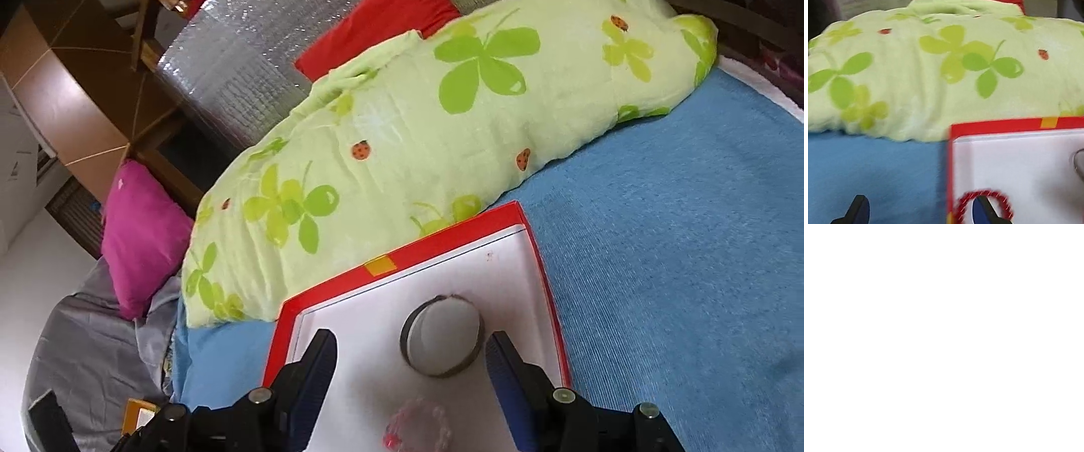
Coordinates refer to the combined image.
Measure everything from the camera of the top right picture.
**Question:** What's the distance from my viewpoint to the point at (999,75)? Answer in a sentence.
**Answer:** The camera sees the point at (999,75) at a depth of 295 mm.

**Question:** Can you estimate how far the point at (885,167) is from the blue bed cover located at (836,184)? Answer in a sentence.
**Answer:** The vector from the blue bed cover located at (836,184) to the point at (885,167) has a length of 71 mm.

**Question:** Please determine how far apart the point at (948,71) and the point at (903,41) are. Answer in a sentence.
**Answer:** In the real scene, the point at (948,71) and the point at (903,41) are separated by 83 mm, point to point.

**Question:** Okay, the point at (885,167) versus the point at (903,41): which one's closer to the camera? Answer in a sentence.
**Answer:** Checking the point at (885,167) against the point at (903,41), the one with less depth is the point at (885,167).

